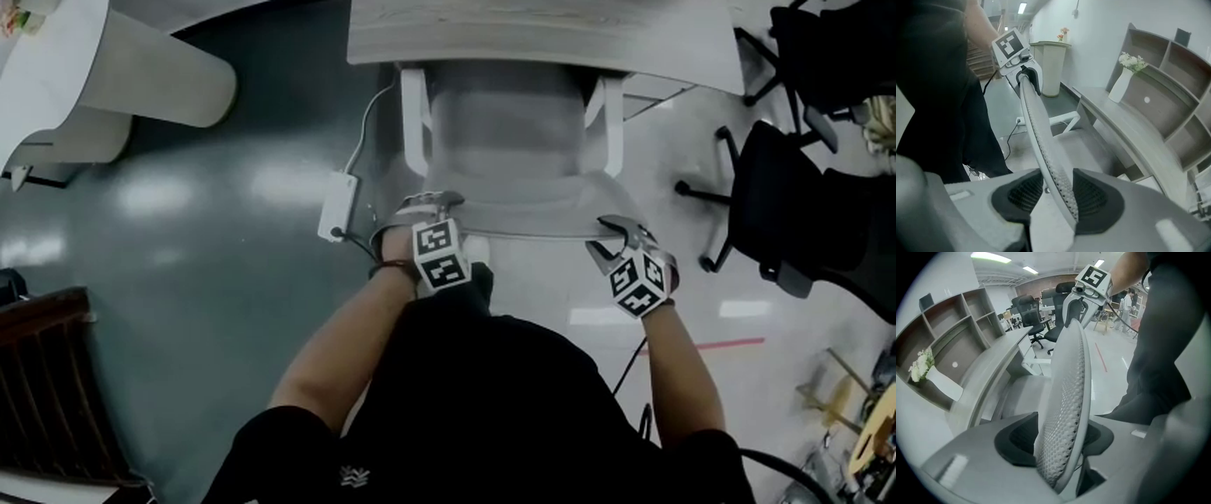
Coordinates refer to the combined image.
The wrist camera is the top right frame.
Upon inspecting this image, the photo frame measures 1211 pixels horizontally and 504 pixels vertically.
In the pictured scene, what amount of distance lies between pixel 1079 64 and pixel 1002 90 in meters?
1.386

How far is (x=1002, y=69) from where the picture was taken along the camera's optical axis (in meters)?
0.195

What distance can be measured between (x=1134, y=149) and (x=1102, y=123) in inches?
9.00

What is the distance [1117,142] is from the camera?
28.40 inches

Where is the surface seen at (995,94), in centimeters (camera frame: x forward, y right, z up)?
(131.1, -100.5, 53.5)

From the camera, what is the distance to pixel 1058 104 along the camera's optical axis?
4.019ft

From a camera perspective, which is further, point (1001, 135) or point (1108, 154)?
point (1001, 135)

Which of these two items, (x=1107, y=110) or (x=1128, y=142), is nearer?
(x=1128, y=142)

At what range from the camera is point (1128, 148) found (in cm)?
35.0

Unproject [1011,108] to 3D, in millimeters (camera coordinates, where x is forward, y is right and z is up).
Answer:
(1091, -567, 238)

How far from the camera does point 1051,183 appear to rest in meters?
0.085

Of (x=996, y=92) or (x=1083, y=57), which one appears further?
(x=996, y=92)

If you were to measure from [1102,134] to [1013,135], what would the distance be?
0.925 m

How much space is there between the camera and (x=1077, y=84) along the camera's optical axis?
1.250 meters

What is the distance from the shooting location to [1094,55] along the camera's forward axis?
0.803m

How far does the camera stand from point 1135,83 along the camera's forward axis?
20.16 inches

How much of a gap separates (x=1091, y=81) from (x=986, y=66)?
2.495m

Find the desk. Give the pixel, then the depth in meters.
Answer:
[1133, 135], 0.327 meters
